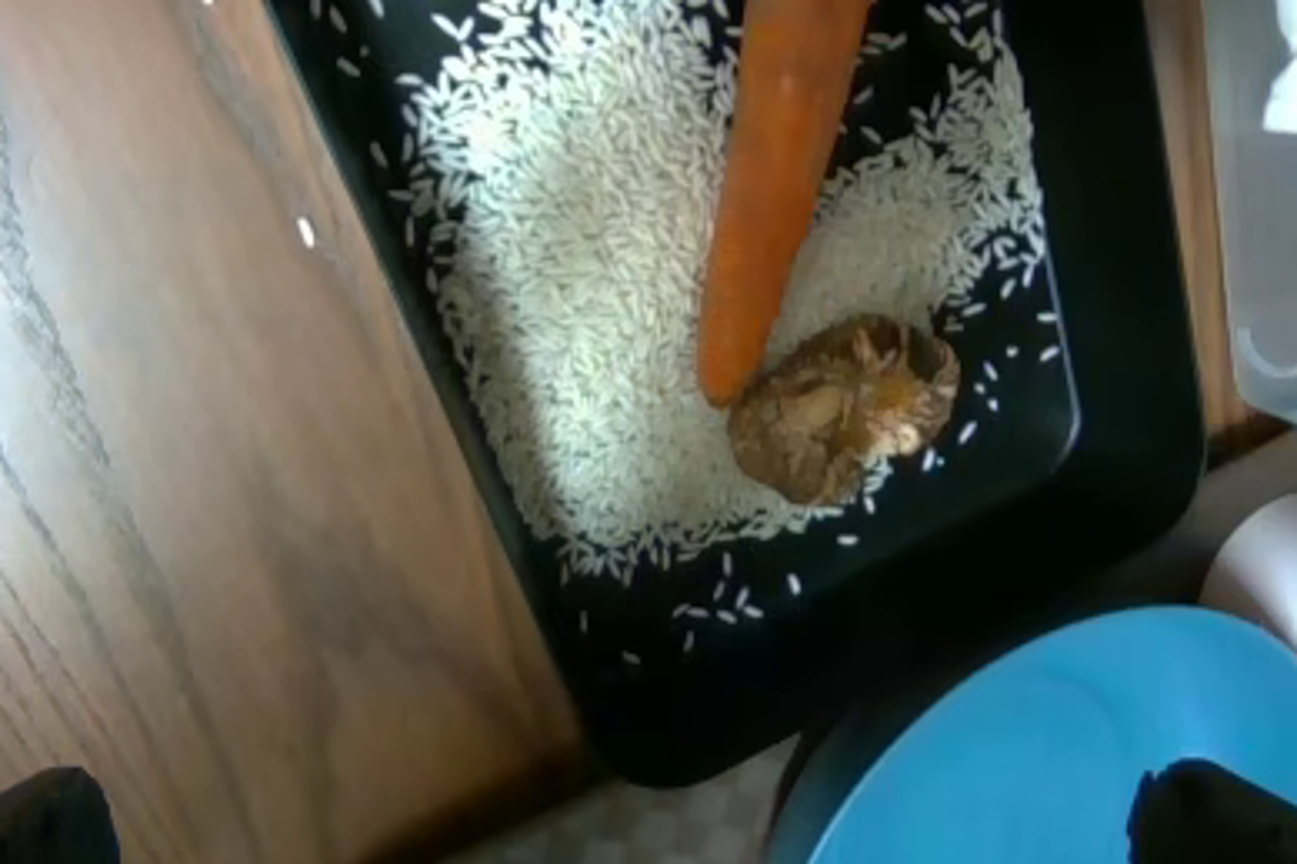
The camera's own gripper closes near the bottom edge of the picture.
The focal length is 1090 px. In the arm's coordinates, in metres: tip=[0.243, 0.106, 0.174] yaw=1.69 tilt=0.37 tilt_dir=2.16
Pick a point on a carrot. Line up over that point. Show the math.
Carrot: at (785, 108)
Spot straight below the gripper: (376, 369)
Error right in the image: about 0.091 m
Error up in the image: about 0.062 m
Image right, in the arm's axes = (cos(yaw), sin(yaw)) = (cos(1.69), sin(1.69)) = (-0.119, 0.993)
Image up, in the arm's axes = (-sin(yaw), cos(yaw)) = (-0.993, -0.119)
Move = error right * image right + error up * image up = 0.091 * (-0.119, 0.993) + 0.062 * (-0.993, -0.119) = (-0.072, 0.083) m
Goal = tip + move = (0.243, 0.106) + (-0.072, 0.083) = (0.171, 0.189) m
Distance to move = sqrt((-0.072)^2 + 0.083^2) = 0.110 m
Already lined up (within 0.02 m)? 0.110 >= 0.02, so no
